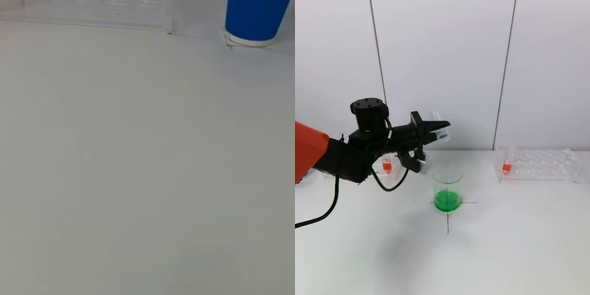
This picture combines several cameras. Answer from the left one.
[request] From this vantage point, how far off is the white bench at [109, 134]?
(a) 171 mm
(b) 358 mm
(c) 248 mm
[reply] (b) 358 mm
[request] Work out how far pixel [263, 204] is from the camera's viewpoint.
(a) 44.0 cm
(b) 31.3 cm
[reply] (b) 31.3 cm
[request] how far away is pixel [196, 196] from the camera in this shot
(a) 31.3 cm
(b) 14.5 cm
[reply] (a) 31.3 cm
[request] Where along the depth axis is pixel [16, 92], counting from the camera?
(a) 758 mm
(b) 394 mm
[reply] (b) 394 mm
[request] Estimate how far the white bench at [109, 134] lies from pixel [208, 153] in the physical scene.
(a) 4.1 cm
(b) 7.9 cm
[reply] (b) 7.9 cm
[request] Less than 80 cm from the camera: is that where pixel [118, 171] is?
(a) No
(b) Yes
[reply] (b) Yes
